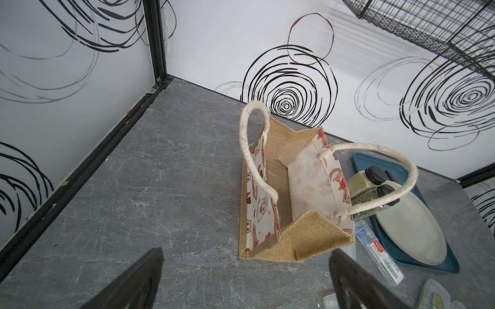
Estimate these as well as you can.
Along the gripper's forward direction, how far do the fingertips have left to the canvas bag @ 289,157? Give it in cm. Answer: Around 30.8 cm to go.
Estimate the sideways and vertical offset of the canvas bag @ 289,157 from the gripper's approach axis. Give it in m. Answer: It's 0.105 m to the right and 0.102 m down.
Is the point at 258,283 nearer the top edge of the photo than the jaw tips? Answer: No.
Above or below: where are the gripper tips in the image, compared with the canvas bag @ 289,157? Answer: In the image, the gripper tips are below the canvas bag @ 289,157.
